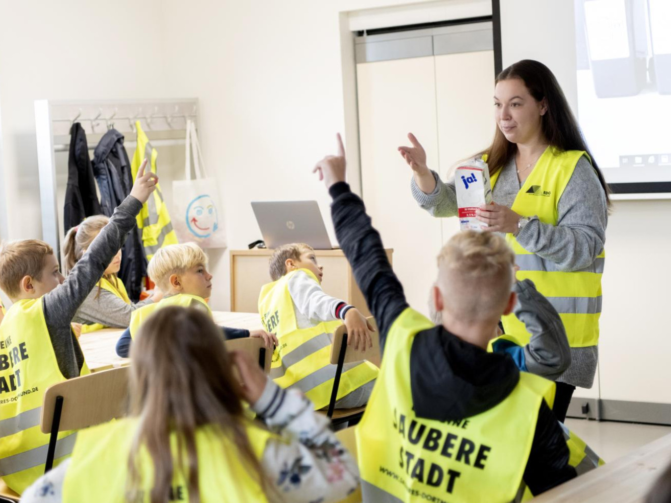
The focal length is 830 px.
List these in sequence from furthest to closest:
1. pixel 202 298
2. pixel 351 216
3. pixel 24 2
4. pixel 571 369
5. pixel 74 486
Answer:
pixel 24 2
pixel 202 298
pixel 571 369
pixel 351 216
pixel 74 486

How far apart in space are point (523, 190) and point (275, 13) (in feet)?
11.6

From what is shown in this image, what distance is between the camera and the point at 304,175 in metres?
5.41

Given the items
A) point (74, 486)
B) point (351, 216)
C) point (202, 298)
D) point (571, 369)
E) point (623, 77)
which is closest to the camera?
point (74, 486)

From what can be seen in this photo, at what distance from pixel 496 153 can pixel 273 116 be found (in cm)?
328

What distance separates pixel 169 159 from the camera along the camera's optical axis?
5.88m

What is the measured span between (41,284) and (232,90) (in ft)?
10.9

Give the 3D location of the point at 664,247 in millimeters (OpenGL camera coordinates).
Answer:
(1588, 18, -4031)

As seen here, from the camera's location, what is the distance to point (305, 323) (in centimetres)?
306

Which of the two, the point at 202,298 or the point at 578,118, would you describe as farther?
the point at 578,118

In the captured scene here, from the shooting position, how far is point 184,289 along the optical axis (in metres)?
2.86

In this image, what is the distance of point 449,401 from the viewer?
141 centimetres

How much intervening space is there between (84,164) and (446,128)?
7.07 feet

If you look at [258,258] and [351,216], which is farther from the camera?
[258,258]

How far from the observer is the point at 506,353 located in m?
1.61

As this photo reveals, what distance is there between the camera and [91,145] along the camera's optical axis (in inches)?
208

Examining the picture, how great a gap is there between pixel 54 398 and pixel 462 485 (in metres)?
1.17

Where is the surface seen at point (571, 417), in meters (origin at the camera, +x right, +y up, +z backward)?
(1.24, -0.87, -4.38)

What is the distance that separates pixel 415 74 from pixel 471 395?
13.0 feet

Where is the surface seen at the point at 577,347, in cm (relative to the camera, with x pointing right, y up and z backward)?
(62, -25, -214)

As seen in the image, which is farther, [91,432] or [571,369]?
[571,369]

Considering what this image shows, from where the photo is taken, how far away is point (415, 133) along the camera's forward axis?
16.9 feet

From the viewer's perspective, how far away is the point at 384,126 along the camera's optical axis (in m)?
5.23
